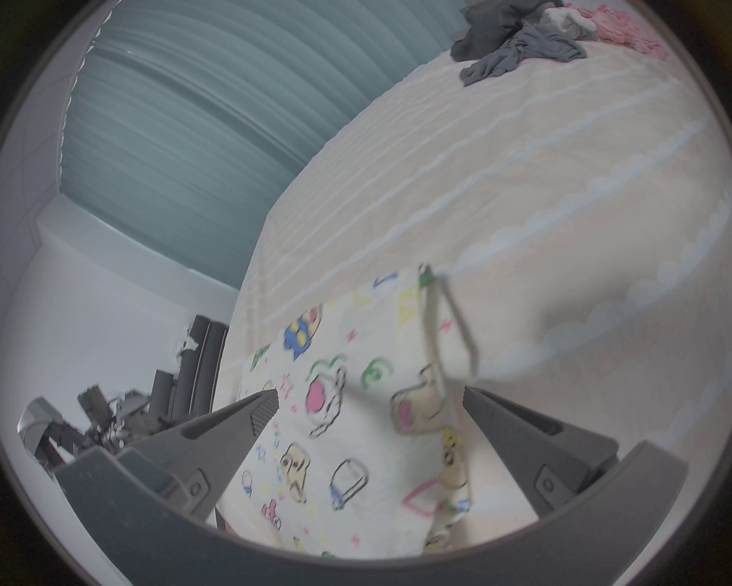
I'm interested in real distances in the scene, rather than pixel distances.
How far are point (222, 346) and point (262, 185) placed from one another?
1516 millimetres

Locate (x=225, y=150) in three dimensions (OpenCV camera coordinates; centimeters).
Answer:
(-94.1, -96.5, 97.3)

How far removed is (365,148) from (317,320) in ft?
1.495

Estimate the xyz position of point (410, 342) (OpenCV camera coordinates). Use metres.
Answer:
(0.024, 0.026, 0.103)

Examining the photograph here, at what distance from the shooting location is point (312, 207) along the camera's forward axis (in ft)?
1.544

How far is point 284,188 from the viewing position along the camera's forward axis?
1.318 metres

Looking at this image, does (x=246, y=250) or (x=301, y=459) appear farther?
(x=246, y=250)

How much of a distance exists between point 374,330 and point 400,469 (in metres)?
0.077

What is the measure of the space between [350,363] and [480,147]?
0.246 meters

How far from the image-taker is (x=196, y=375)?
1.355 m

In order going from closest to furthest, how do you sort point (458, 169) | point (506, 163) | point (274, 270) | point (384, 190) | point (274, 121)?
point (506, 163), point (458, 169), point (384, 190), point (274, 270), point (274, 121)

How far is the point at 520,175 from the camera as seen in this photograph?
123 millimetres

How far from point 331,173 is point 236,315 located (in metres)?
0.560

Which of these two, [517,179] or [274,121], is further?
[274,121]

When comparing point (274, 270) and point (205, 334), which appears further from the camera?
point (205, 334)

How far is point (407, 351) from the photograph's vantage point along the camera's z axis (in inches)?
4.00

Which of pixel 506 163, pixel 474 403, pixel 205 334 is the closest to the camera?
pixel 474 403

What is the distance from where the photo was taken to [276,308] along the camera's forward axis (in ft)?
1.151

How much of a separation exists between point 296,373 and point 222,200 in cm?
173.7

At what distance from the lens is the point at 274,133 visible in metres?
0.982

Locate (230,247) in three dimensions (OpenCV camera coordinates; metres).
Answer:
(-1.283, -0.447, 1.626)

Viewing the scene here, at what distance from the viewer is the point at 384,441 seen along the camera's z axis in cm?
9.0

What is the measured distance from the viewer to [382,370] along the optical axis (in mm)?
106
